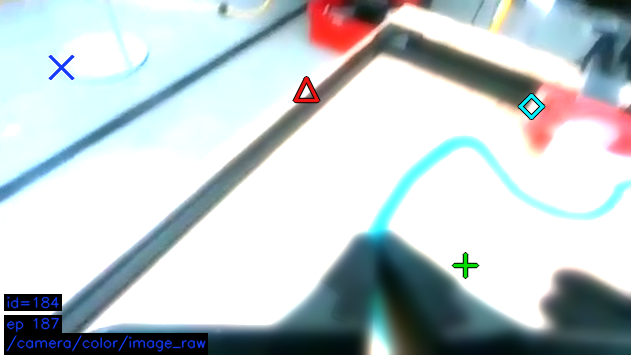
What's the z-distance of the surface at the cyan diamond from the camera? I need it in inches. 18.8
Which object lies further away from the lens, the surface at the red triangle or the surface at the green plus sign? surface at the red triangle
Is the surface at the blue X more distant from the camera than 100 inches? No.
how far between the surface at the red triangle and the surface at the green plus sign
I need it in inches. 11.2
